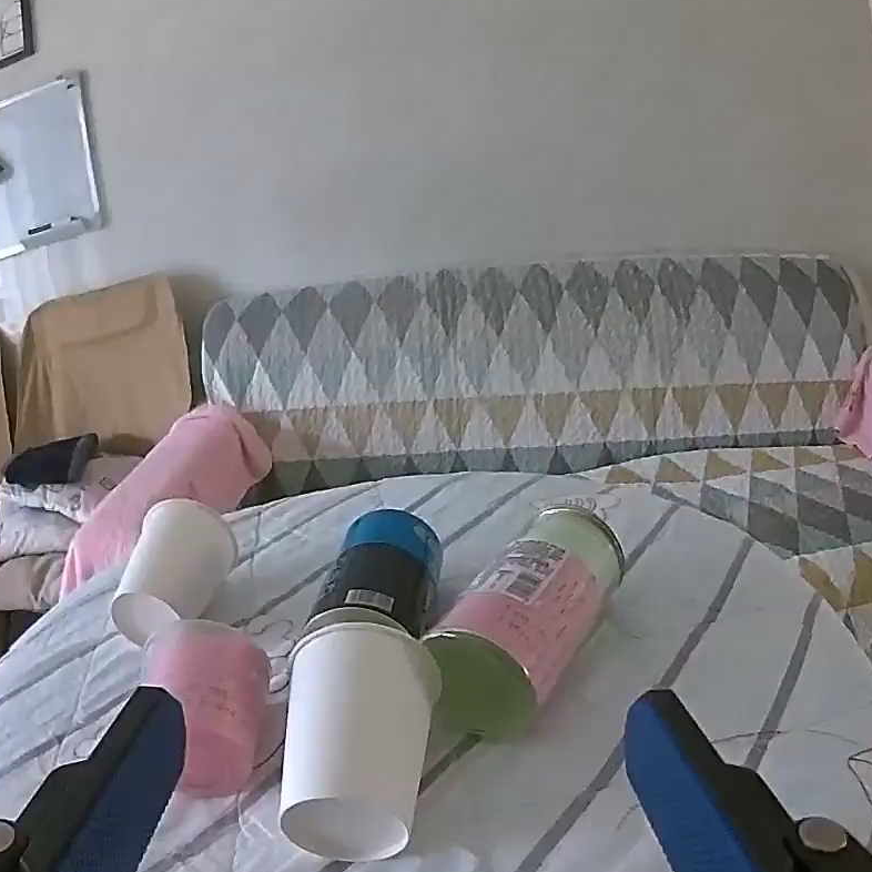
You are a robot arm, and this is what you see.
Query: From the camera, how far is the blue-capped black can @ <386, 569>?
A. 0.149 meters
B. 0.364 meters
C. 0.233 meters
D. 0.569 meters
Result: B
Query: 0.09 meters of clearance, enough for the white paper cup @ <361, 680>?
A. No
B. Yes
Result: B
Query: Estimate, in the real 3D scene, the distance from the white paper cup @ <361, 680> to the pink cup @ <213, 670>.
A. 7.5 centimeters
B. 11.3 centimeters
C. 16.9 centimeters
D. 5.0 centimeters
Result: A
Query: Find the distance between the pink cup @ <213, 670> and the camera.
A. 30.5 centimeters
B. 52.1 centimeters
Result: A
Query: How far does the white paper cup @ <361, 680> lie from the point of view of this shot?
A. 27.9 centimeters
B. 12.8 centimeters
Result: A
